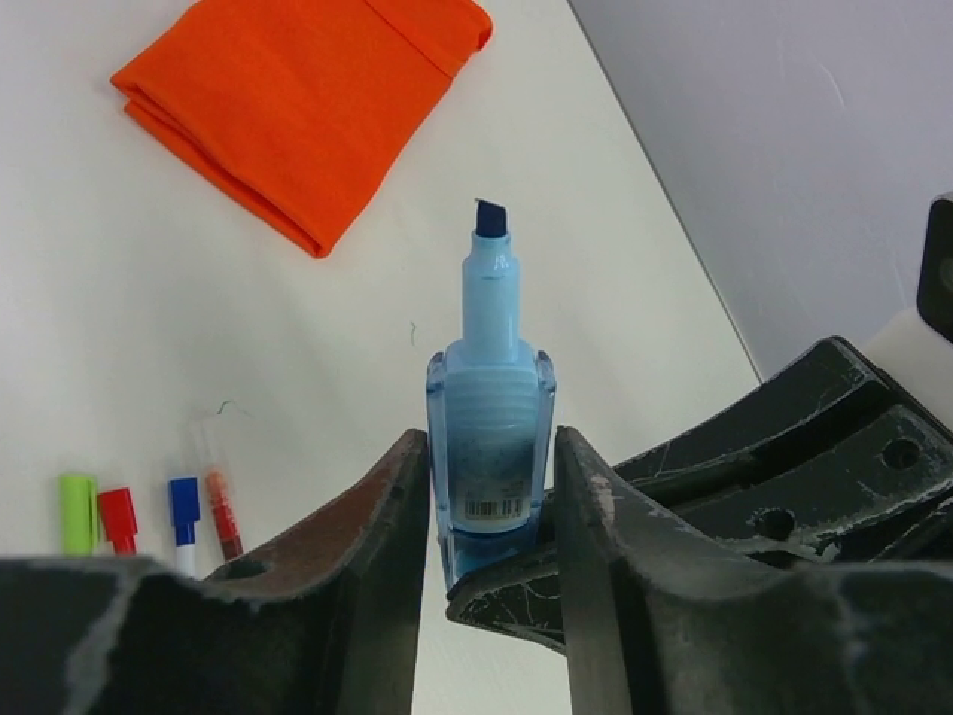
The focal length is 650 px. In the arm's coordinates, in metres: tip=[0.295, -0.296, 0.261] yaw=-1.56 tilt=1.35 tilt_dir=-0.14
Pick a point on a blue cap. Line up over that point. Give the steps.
Blue cap: pixel (185, 499)
Where the gripper would land: (491, 439)
Gap right in the image ~ -0.030 m
Gap up in the image ~ 0.024 m (measured in the arm's xy plane; from this camera angle, the point appears below the landing spot)
Image right, in the arm's axes = (cos(yaw), sin(yaw)) = (cos(-1.56), sin(-1.56)) = (0.011, -1.000)
Image up, in the arm's axes = (-sin(yaw), cos(yaw)) = (1.000, 0.011)
Move = gap right * image right + gap up * image up = -0.030 * (0.011, -1.000) + 0.024 * (1.000, 0.011) = (0.024, 0.030) m
New position = tip + move = (0.295, -0.296) + (0.024, 0.030) = (0.319, -0.266) m
Distance to move = sqrt(0.024**2 + 0.030**2) = 0.038 m
Lined up already (within 0.02 m)? 0.038 >= 0.02, so no
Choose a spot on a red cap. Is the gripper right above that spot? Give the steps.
Red cap: pixel (115, 499)
Where the gripper would land: (491, 439)
Gap right in the image ~ -0.061 m
Gap up in the image ~ 0.021 m (measured in the arm's xy plane; from this camera angle, the point appears below the landing spot)
Image right, in the arm's axes = (cos(yaw), sin(yaw)) = (cos(-1.56), sin(-1.56)) = (0.011, -1.000)
Image up, in the arm's axes = (-sin(yaw), cos(yaw)) = (1.000, 0.011)
Move = gap right * image right + gap up * image up = -0.061 * (0.011, -1.000) + 0.021 * (1.000, 0.011) = (0.020, 0.061) m
New position = tip + move = (0.295, -0.296) + (0.020, 0.061) = (0.315, -0.235) m
Distance to move = sqrt(0.020**2 + 0.061**2) = 0.064 m
Lined up (within 0.02 m)? 0.064 >= 0.02, so no
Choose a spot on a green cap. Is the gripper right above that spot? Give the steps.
Green cap: pixel (79, 522)
Where the gripper would land: (491, 439)
Gap right in the image ~ -0.073 m
Gap up in the image ~ 0.009 m (measured in the arm's xy plane; from this camera angle, the point appears below the landing spot)
Image right, in the arm's axes = (cos(yaw), sin(yaw)) = (cos(-1.56), sin(-1.56)) = (0.011, -1.000)
Image up, in the arm's axes = (-sin(yaw), cos(yaw)) = (1.000, 0.011)
Move = gap right * image right + gap up * image up = -0.073 * (0.011, -1.000) + 0.009 * (1.000, 0.011) = (0.008, 0.073) m
New position = tip + move = (0.295, -0.296) + (0.008, 0.073) = (0.303, -0.223) m
Distance to move = sqrt(0.008**2 + 0.073**2) = 0.073 m
Lined up (within 0.02 m)? 0.073 >= 0.02, so no
